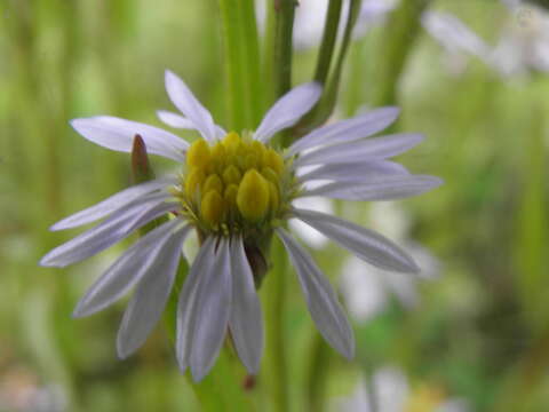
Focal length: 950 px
The range from the camera to the daisy-like flower at (233, 222) is 2 in.
The white ray petal at (212, 313) has a depth from the camera of 2 in.
The range from the camera to pixel (138, 205) is 2 in.
